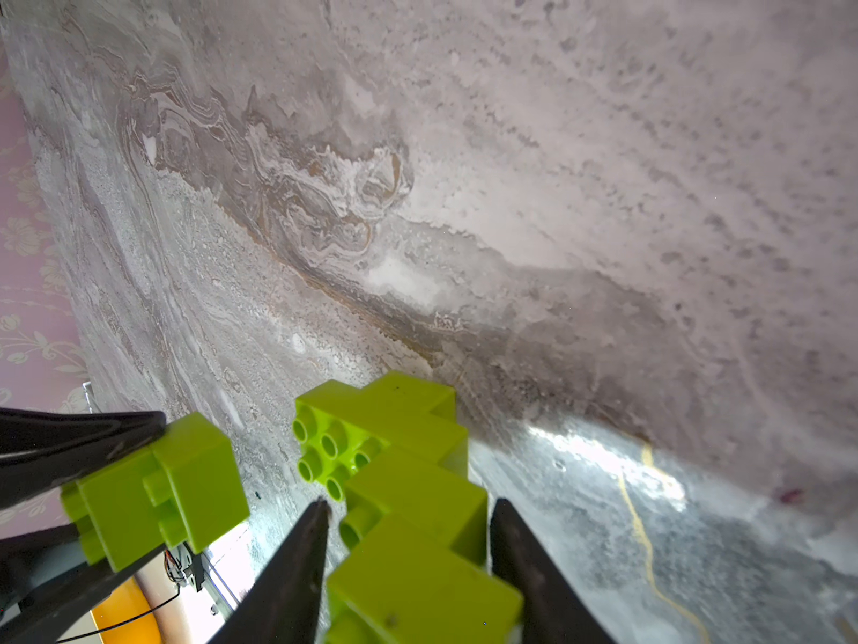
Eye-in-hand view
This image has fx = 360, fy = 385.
Query: Quick check: is the lime-green brick at 169,495 narrow enough for fingers that open to 0.047 meters? (Y/N)
Result: Y
Query: Would the lime-green brick at 169,495 need to be nudged right or left to be horizontally centred in the image?
Result: Right
Query: With the lego at 401,486 as the reference, is the lime-green brick at 169,495 to its left or right in the image?
Result: Left
